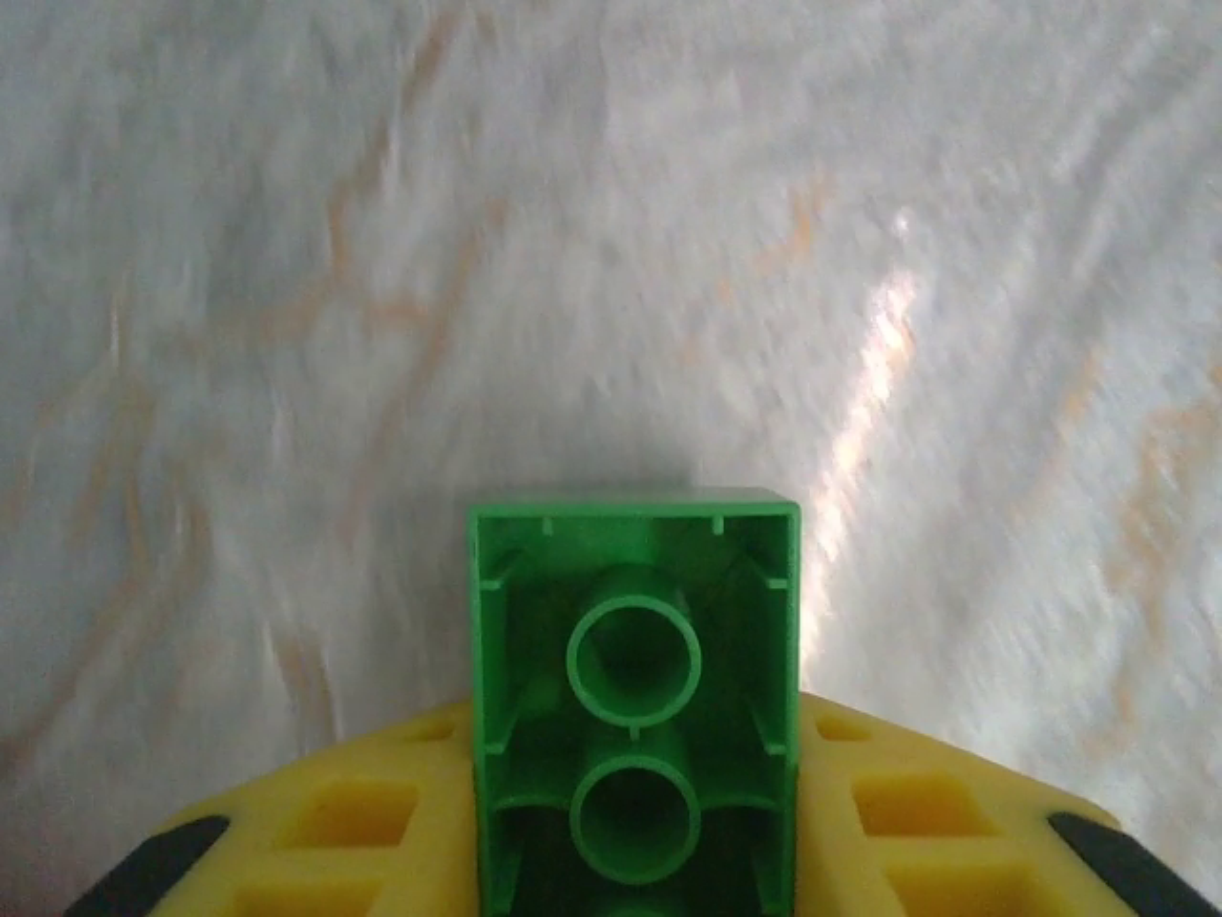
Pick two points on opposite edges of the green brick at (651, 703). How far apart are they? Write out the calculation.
Actual size ≈ 3.1 cm
Opposite edges: (476, 703), (795, 703)
Size in the image = 795 - 476 = 319 px
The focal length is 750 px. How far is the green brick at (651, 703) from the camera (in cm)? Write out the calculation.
Distance = focal length · actual size / size in the image = 750 · 3.1 / 319 = 7.3 cm
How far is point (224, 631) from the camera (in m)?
0.10
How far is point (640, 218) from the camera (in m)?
0.10
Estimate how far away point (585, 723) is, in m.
0.08
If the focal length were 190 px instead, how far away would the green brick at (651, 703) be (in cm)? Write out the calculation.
Distance = focal length · actual size / size in the image = 190 · 3.1 / 319 = 1.8 cm
